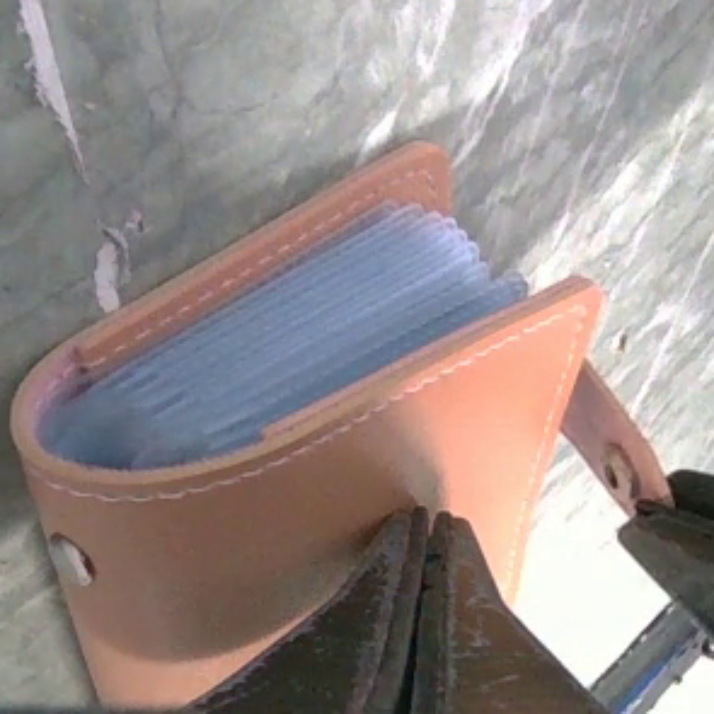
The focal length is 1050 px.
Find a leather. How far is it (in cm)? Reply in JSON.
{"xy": [223, 538], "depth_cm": 12.0}
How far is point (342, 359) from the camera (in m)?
0.131
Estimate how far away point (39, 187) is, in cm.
10.4
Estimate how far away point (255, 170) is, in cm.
12.5
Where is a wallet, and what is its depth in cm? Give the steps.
Location: (337, 381)
Opposite edges: (40, 516), (594, 326)
Span in pixels = √((594 - 40)² + (516 - 326)²) = 586 px
Physical span ≈ 7.7 cm
Distance from the camera = focal length × physical span / span in pixels = 1050 × 7.7 / 586 = 13.8 cm
